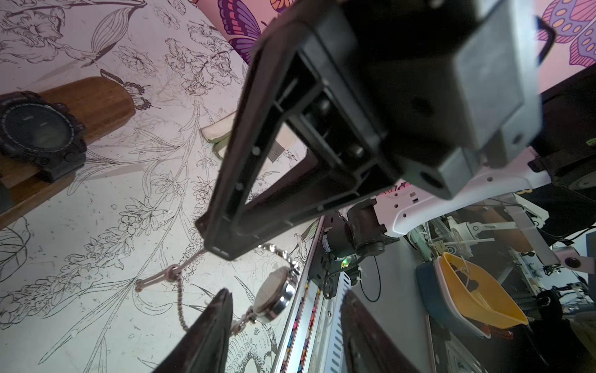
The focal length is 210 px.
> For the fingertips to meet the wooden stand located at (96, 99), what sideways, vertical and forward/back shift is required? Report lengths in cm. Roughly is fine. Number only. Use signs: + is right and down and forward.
(-20, -6, 17)
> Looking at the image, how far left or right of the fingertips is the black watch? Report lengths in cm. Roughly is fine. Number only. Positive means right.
-20
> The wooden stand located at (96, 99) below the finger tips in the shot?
no
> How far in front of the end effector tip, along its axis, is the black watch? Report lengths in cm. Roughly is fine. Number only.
10
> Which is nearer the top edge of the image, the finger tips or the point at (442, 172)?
the point at (442, 172)
